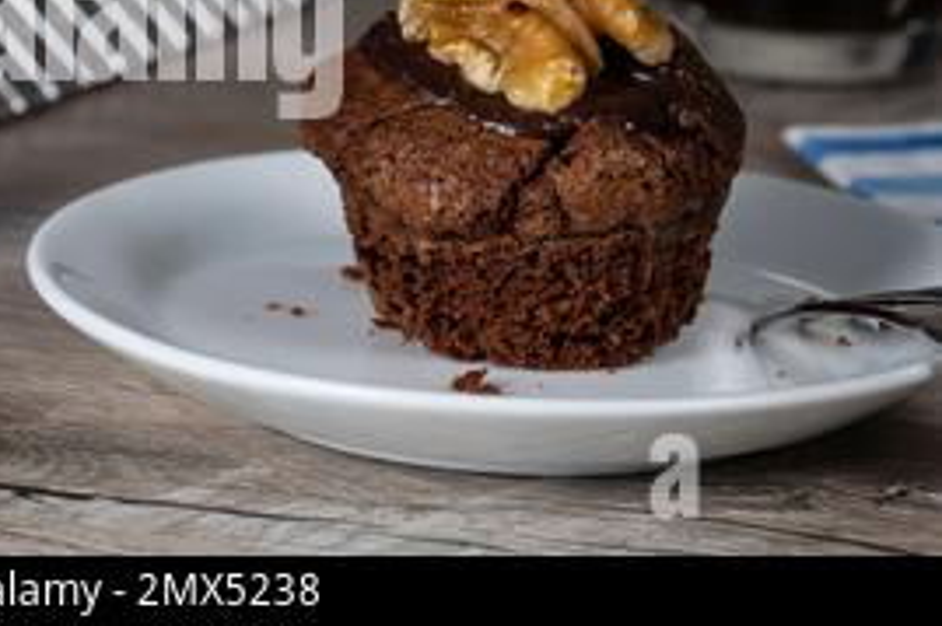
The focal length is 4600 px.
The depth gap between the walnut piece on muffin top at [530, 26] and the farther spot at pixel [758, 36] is 0.187 m.
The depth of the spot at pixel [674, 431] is 0.651 m.
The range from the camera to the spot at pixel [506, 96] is 0.689 m.
